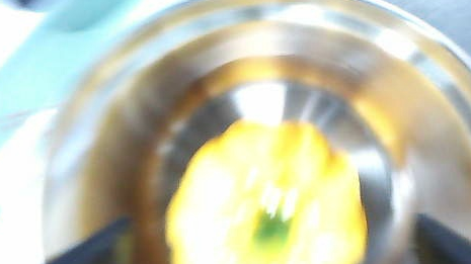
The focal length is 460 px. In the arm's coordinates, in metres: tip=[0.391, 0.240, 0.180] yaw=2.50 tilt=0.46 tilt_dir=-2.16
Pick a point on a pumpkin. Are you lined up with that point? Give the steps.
Pumpkin: pixel (263, 226)
Where the gripper would land: (275, 213)
Gap right in the image ~ -0.005 m
Gap up in the image ~ -0.005 m
Image right, in the arm's axes = (cos(yaw), sin(yaw)) = (cos(2.50), sin(2.50)) = (-0.801, 0.598)
Image up, in the arm's axes = (-sin(yaw), cos(yaw)) = (-0.598, -0.801)
Move = gap right * image right + gap up * image up = -0.005 * (-0.801, 0.598) + (-0.005) * (-0.598, -0.801) = (0.007, 0.001) m
Goal = tip + move = (0.391, 0.240) + (0.007, 0.001) = (0.398, 0.241) m
Length of the move = sqrt(0.007**2 + 0.001**2) = 0.007 m
Lined up (within 0.02 m)? 0.007 < 0.02, so yes
